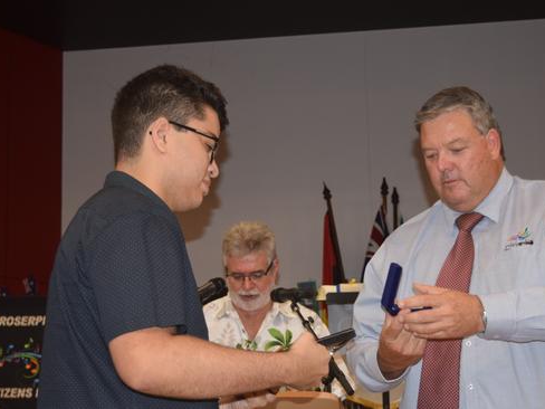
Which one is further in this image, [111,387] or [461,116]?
[461,116]

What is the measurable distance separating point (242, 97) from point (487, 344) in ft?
21.3

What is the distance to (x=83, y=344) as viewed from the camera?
1764mm

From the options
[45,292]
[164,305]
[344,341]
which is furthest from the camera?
[45,292]

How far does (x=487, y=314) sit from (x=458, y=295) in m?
0.09

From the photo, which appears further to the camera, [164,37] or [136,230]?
[164,37]

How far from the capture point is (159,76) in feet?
6.50

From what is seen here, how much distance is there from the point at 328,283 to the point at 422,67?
93.6 inches

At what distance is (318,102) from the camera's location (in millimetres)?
8474

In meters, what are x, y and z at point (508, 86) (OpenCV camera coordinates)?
(2.30, -1.15, 8.15)

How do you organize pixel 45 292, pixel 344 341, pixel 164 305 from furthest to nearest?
pixel 45 292 → pixel 344 341 → pixel 164 305

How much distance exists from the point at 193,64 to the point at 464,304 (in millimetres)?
6903

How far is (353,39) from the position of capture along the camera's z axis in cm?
848

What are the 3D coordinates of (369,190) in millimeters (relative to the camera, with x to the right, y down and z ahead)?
(944, -136, 8209)

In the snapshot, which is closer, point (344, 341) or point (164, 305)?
point (164, 305)

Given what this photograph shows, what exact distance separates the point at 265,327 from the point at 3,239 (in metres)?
3.82

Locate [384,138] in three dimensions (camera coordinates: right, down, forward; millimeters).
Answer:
(1109, -656, 8298)

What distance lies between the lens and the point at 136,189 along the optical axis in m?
1.88

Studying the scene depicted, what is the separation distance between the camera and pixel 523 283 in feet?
7.65

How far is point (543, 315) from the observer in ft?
7.00

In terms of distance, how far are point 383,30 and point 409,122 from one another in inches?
39.1

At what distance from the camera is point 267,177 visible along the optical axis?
27.8ft

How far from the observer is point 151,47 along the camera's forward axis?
29.0 feet
